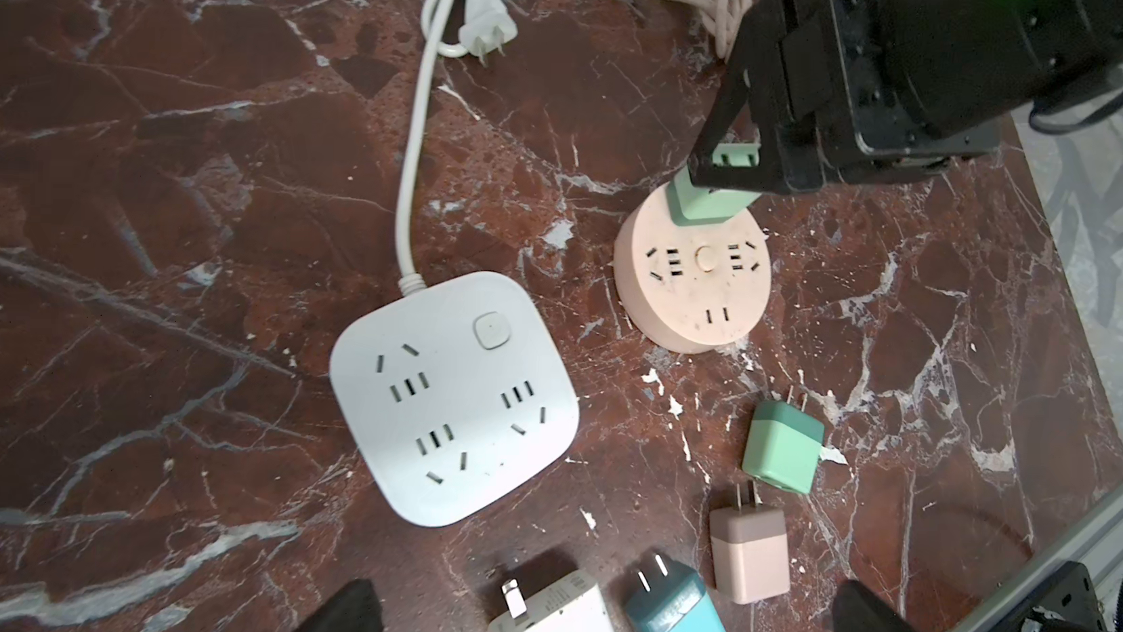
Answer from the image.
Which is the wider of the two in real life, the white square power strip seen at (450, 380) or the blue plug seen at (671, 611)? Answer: The white square power strip.
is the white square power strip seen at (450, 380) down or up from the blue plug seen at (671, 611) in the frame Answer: Up.
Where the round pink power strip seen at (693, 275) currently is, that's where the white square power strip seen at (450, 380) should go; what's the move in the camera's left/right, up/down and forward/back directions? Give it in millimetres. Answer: Right 125 mm, up 55 mm and forward 63 mm.
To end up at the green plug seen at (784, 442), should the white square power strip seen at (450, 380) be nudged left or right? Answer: Right.
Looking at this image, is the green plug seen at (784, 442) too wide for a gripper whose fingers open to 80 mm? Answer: No.
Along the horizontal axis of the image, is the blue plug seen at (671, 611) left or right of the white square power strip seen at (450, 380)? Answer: Right.
